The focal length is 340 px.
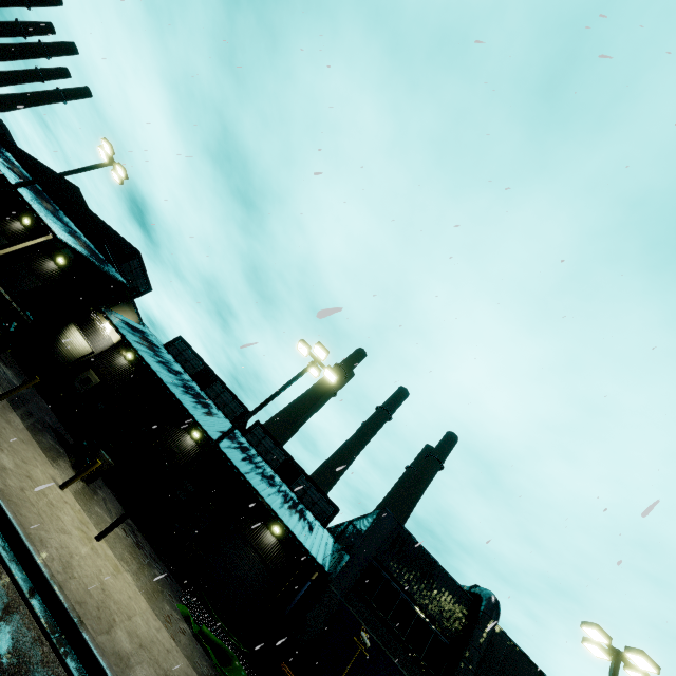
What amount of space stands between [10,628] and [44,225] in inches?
860

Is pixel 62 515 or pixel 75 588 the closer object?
pixel 75 588

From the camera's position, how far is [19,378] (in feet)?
60.0

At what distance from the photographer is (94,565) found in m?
8.83

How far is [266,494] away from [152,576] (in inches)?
313

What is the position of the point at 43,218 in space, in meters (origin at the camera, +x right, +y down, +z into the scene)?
(-17.75, -7.23, 20.39)

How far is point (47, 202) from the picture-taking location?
25828 mm

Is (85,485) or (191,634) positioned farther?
(85,485)

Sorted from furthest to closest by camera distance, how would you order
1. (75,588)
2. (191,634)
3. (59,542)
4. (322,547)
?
(322,547), (191,634), (59,542), (75,588)

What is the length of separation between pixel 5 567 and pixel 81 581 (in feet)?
6.77

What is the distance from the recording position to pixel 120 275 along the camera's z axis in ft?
85.9

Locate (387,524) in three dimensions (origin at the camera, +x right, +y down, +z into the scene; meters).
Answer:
(2.88, 10.92, 19.80)

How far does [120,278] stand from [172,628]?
22864 millimetres

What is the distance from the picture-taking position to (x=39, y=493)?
8953 mm

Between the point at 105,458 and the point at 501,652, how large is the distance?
72.9 ft

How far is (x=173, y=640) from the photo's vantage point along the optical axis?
10727 millimetres

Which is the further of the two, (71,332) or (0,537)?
(71,332)

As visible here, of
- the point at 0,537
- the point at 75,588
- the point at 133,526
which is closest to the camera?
the point at 0,537

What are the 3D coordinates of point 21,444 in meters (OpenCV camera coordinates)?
(-9.81, 3.29, 10.48)

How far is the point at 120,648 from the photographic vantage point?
700 cm

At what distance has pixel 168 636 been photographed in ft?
32.8

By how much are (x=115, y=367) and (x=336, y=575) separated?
2352cm

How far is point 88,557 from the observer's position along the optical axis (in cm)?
885
